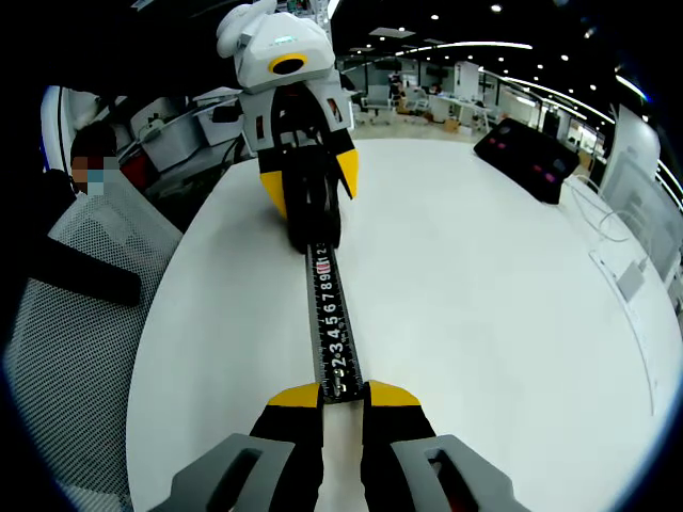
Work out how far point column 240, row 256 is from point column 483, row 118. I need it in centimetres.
Roughly 460.3 centimetres.
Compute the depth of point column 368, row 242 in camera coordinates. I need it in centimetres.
Roughly 21.6 centimetres.
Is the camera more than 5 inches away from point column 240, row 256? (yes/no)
Yes.
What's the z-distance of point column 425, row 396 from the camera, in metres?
Roughly 0.118 metres.
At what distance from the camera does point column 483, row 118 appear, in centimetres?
Roughly 279.0 centimetres.
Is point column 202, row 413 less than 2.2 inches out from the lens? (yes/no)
No.
